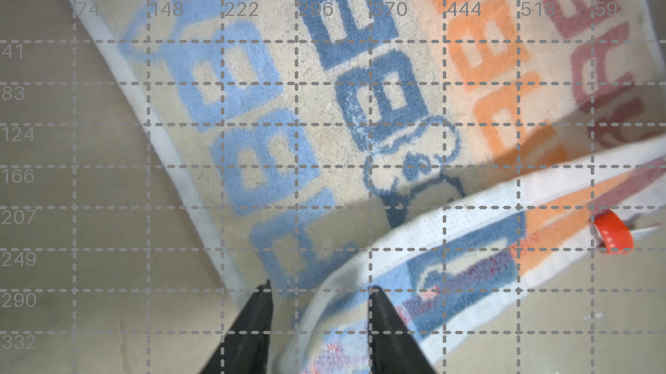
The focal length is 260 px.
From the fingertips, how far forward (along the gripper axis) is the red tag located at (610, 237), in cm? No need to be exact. Along where the gripper points, the separation between its tips and the red tag located at (610, 237) is 5 cm.
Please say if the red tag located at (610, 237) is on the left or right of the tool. To bring the tool in line with the red tag located at (610, 237), nudge it right.
